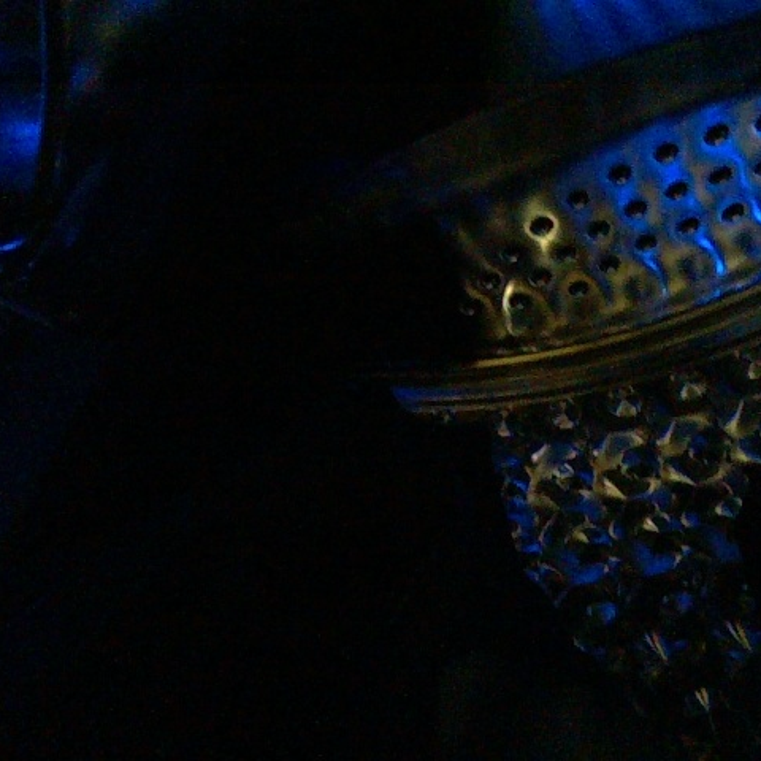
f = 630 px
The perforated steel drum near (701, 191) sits 26 cm from the gripper's fingertips.
